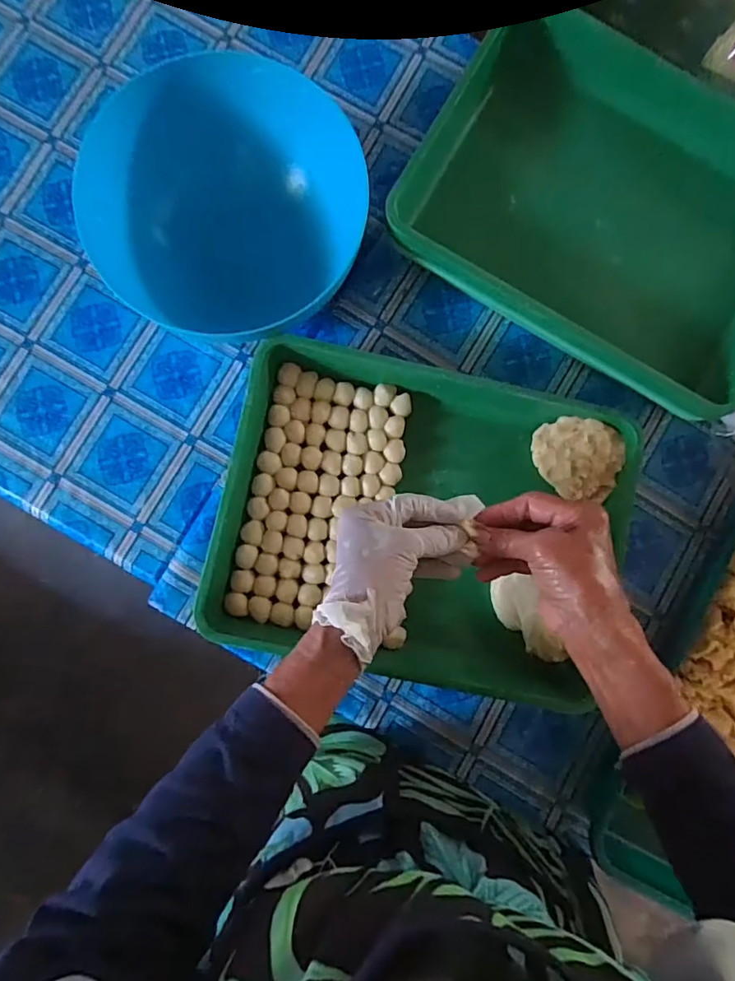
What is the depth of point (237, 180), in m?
0.435
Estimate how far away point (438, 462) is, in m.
0.454
